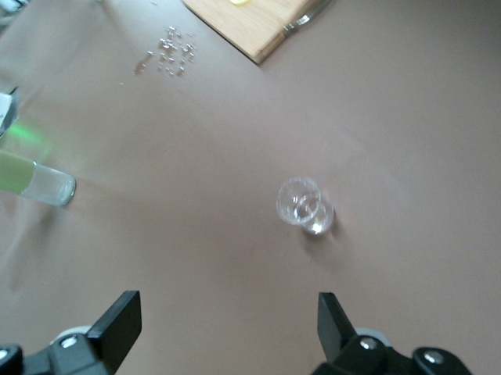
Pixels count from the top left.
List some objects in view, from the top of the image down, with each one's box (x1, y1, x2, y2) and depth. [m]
- wooden cutting board: [183, 0, 316, 63], 0.498 m
- knife: [282, 0, 332, 38], 0.469 m
- clear glass: [20, 162, 76, 206], 0.597 m
- clear glass: [276, 177, 335, 234], 0.366 m

